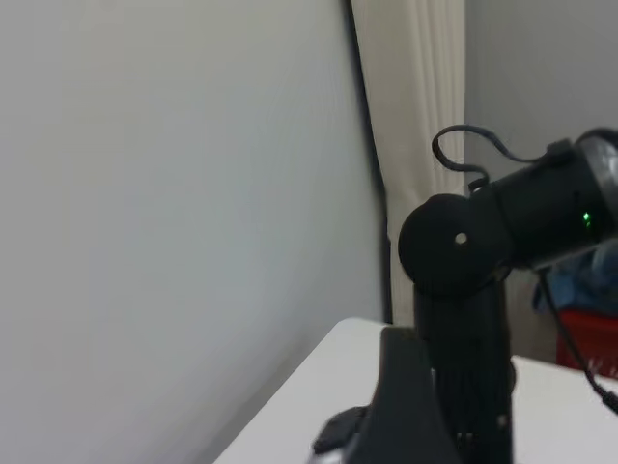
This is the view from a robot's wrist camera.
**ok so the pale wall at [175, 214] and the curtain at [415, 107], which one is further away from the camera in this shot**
curtain

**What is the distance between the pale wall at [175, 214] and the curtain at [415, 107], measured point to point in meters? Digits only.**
0.733

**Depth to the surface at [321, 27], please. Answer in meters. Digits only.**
1.190

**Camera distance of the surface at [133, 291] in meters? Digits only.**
0.777

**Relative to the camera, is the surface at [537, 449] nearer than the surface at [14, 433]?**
No.

